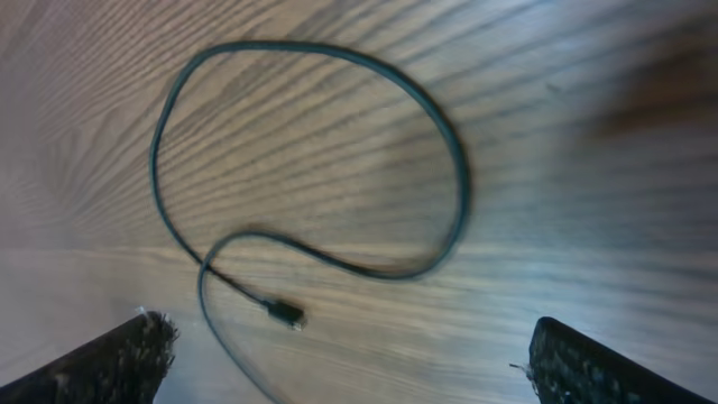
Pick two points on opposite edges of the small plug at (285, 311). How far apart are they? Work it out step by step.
Physical size ≈ 3.3 cm
Endpoints: (267, 302), (306, 323)
Size in pixels = √((306 − 267)² + (323 − 302)²) = 44 px
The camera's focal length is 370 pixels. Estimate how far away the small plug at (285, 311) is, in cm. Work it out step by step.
Distance from the camera = focal length × physical size / size in pixels = 370 × 3.3 / 44 = 27.8 cm
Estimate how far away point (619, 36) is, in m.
0.107
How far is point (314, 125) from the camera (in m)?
0.180
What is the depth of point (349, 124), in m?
0.169
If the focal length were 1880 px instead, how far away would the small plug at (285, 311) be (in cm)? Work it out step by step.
Distance from the camera = focal length × physical size / size in pixels = 1880 × 3.3 / 44 = 141.0 cm
